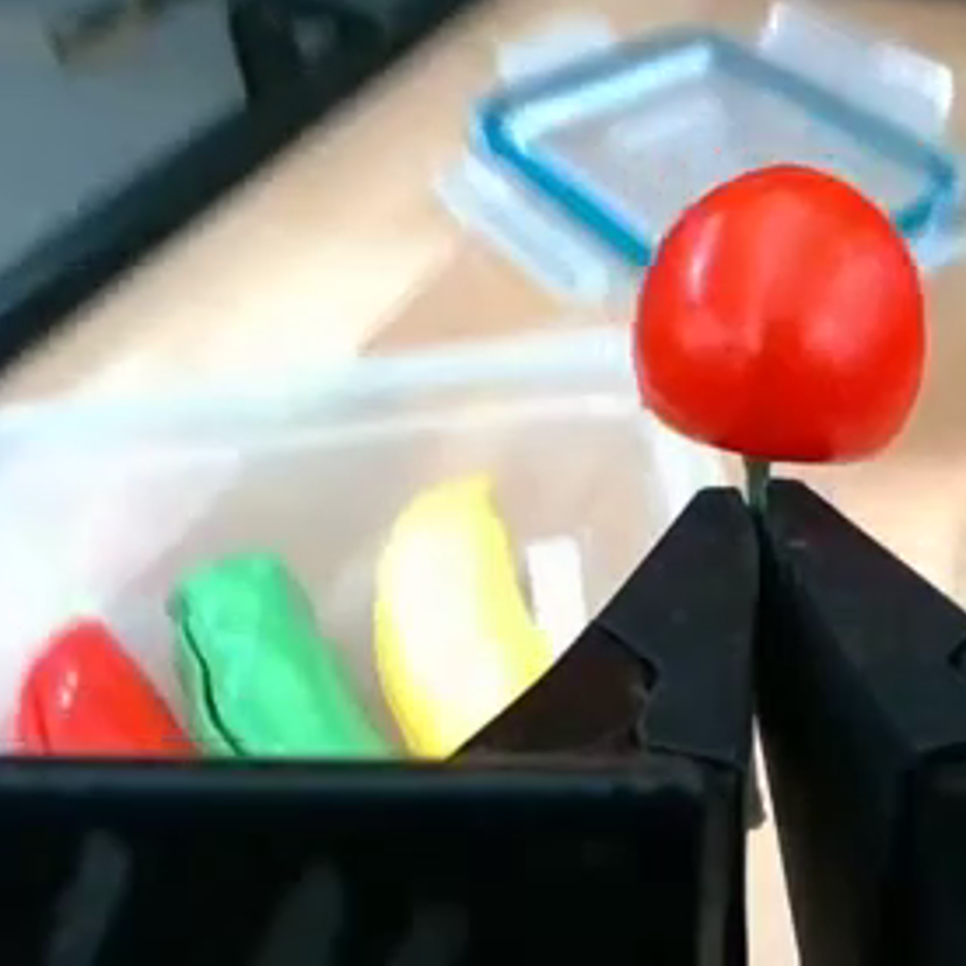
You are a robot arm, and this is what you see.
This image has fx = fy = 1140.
Query: When the small red tomato at (782, 299) is moved over to the tupperware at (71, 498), does it end up farther from the camera or closer to it?
Result: Farther
Query: Moving the small red tomato at (782, 299) toward the banana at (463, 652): up or down, as seen in the picture?
Result: Down
Query: Where is the banana relative to the tupperware in the image, left or right?
Result: Right
Query: Looking at this image, is the small red tomato at (782, 299) placed to the right or the left of the banana?
Result: Right
Query: Vertical direction only, in the image: which way is the tupperware from the small red tomato at (782, 299), up or down?
Result: Down
Query: From this view, does the small red tomato at (782, 299) appear wider than 2 inches?
Result: No
Query: The banana is the target. Does the small red tomato at (782, 299) need to go farther from the camera or closer to it to reach it? Answer with one word.
Result: Farther
